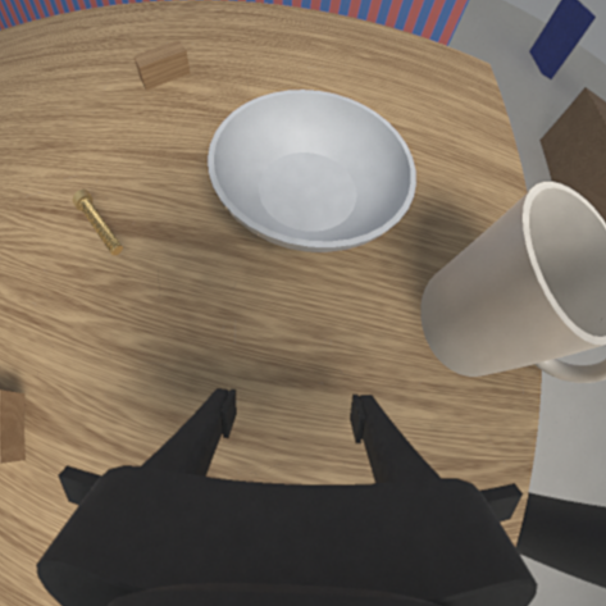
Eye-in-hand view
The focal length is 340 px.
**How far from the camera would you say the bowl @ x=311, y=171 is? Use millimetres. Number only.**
199

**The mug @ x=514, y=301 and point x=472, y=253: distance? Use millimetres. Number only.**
37

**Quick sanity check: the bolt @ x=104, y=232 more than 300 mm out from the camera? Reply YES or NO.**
NO

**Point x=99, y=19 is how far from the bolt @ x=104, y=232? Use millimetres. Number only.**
345

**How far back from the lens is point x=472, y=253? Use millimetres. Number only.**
137

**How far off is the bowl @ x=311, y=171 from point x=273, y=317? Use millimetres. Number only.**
95

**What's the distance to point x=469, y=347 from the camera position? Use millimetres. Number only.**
145

